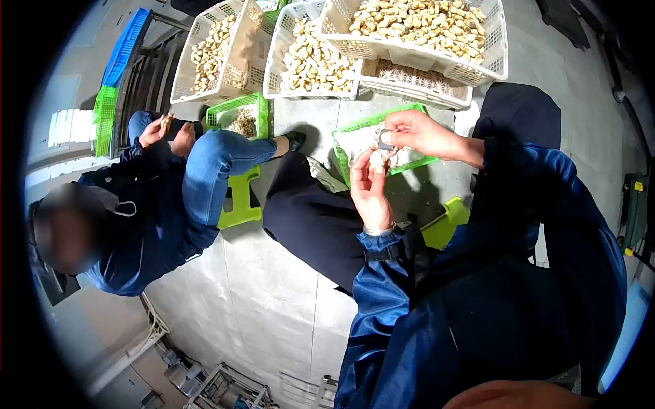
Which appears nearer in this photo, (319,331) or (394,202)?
(394,202)

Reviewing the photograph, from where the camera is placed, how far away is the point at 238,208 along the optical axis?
2.599ft

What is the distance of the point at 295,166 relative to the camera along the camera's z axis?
506 millimetres

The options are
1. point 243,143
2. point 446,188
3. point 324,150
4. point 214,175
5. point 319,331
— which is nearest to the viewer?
point 214,175

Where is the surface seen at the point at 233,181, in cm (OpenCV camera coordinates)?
(-43.6, -9.0, 74.9)

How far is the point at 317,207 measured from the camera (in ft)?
1.202

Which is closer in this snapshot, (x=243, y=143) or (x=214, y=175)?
(x=214, y=175)

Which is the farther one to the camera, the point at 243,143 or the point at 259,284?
the point at 259,284

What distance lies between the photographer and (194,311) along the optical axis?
1.263 meters

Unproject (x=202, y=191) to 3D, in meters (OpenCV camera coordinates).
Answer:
(-0.347, -0.033, 0.435)

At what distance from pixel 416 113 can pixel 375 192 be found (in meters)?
0.141

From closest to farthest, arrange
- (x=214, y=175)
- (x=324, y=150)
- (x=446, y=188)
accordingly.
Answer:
(x=214, y=175), (x=446, y=188), (x=324, y=150)

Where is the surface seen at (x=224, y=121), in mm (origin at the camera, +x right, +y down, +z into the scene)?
(-591, -416, 864)

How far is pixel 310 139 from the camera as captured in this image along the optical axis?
2.686 ft

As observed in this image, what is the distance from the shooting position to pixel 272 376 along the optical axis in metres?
1.278

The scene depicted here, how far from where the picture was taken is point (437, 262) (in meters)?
0.376

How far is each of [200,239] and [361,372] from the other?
59.8cm

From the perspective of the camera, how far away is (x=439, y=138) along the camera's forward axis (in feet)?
0.862

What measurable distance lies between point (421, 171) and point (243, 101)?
0.812 m

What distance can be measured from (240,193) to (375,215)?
26.33 inches

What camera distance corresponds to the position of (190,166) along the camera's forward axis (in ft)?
1.317

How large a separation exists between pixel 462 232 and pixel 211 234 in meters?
0.729

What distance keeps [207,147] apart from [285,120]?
1.621 ft
